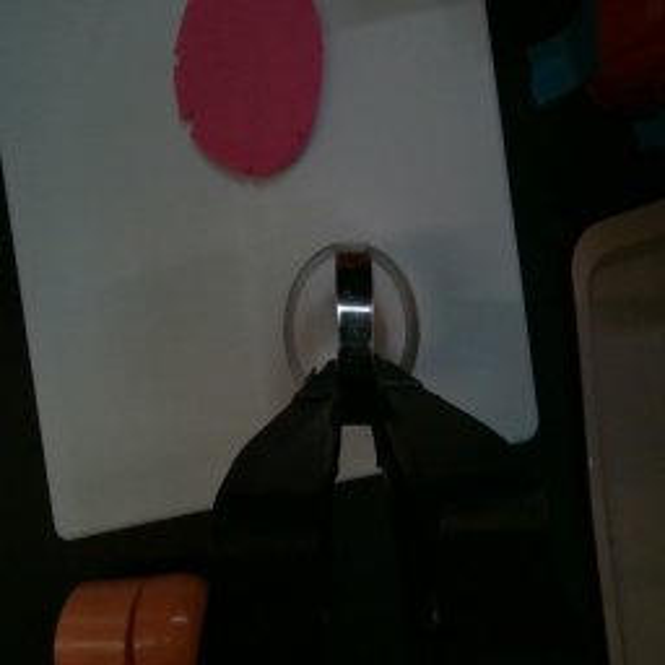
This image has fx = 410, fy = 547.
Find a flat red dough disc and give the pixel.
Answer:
250,76
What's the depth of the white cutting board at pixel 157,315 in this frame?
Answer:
about 23.7 centimetres
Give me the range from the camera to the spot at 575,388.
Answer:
about 23.4 centimetres
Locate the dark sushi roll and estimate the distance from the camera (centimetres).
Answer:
not in the image
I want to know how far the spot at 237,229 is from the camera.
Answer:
about 23.3 centimetres
